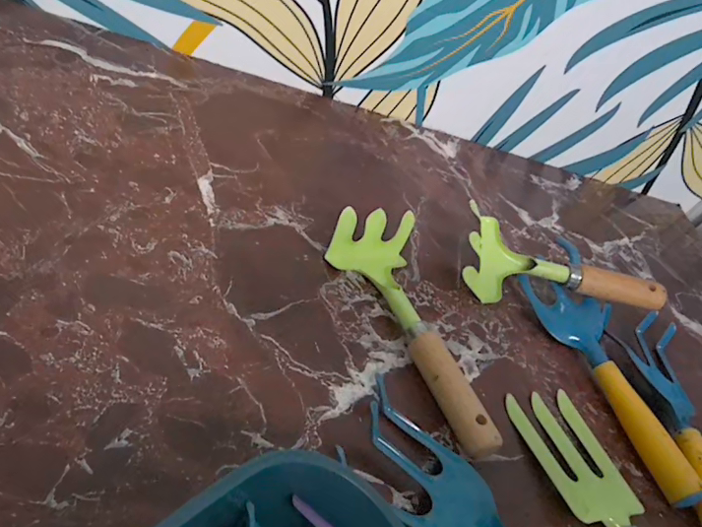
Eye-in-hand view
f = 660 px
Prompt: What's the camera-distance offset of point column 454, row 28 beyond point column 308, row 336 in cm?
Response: Approximately 19.3 cm.

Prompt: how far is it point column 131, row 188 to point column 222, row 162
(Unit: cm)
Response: Approximately 8.7 cm.

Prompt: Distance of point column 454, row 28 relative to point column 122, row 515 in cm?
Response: Approximately 49.3 cm.

